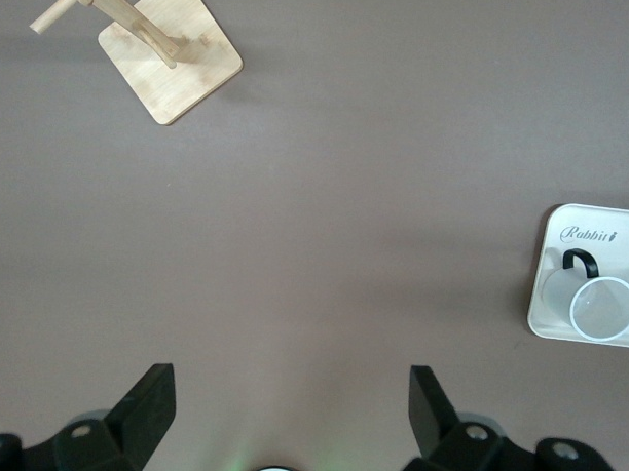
Behind the point at (414, 426), at a greater camera distance, sits the point at (484, 299), by 51 centimetres.
Looking through the camera, the point at (297, 125) is about 61 centimetres away.
The segment joining the point at (584, 158) and the point at (297, 125) has a length of 45 centimetres.
In camera coordinates, the point at (107, 88) has a depth of 61 centimetres.
From the lens, the point at (295, 234) is about 64 centimetres away.
The camera sees the point at (530, 87) at a depth of 60 centimetres.
